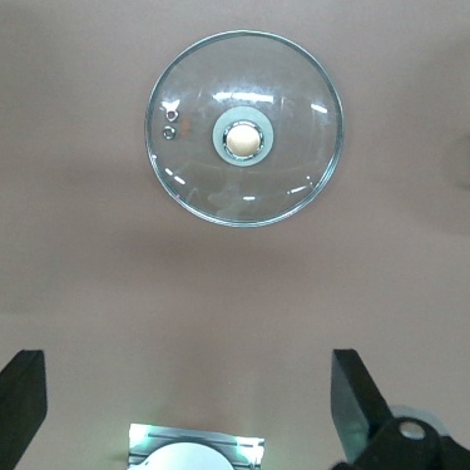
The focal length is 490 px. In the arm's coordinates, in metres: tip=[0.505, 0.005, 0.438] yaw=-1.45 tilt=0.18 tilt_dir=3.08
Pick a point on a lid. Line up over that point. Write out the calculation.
Lid: at (243, 128)
Going straight down, the gripper lands at: (223, 134)
Error right in the image: about 0.024 m
Error up in the image: about 0.009 m
Image right, in the arm's axes = (cos(yaw), sin(yaw)) = (cos(-1.45), sin(-1.45)) = (0.121, -0.993)
Image up, in the arm's axes = (-sin(yaw), cos(yaw)) = (0.993, 0.121)
Move = error right * image right + error up * image up = 0.024 * (0.121, -0.993) + 0.009 * (0.993, 0.121) = (0.012, -0.023) m
New position = tip + move = (0.505, 0.005) + (0.012, -0.023) = (0.517, -0.018) m
Distance to move = sqrt(0.012^2 + (-0.023)^2) = 0.026 m
Already lined up (within 0.02 m)? 0.026 >= 0.02, so no
